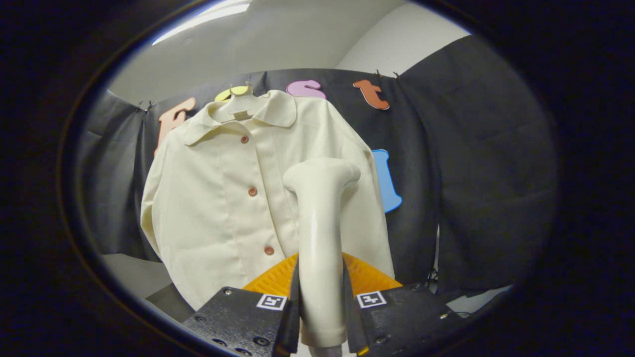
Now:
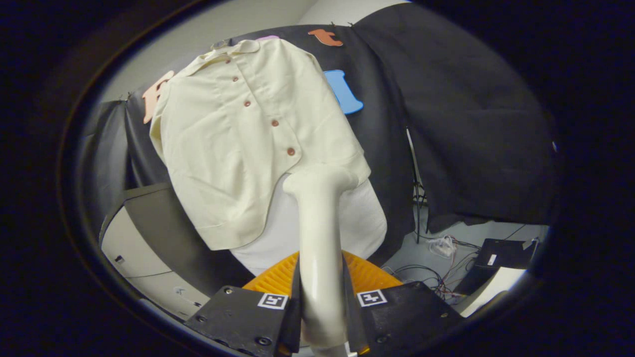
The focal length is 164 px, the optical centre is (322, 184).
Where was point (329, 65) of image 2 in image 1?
[374, 141]
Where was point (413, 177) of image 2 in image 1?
[431, 265]
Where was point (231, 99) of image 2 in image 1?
[243, 225]
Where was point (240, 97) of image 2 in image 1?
[257, 225]
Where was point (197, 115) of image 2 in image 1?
[195, 233]
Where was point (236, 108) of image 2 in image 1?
[250, 244]
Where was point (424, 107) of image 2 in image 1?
[462, 197]
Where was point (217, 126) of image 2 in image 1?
[224, 262]
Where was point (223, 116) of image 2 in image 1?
[231, 250]
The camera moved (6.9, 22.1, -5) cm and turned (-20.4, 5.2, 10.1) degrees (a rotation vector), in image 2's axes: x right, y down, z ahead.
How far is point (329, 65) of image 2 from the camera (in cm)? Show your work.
Same point in image 1: (374, 141)
Lens distortion: too large to triangulate
Estimated depth ≈ 65.2 cm
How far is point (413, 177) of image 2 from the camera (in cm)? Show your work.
Same point in image 1: (431, 265)
Lens distortion: too large to triangulate
Estimated depth ≈ 98.2 cm
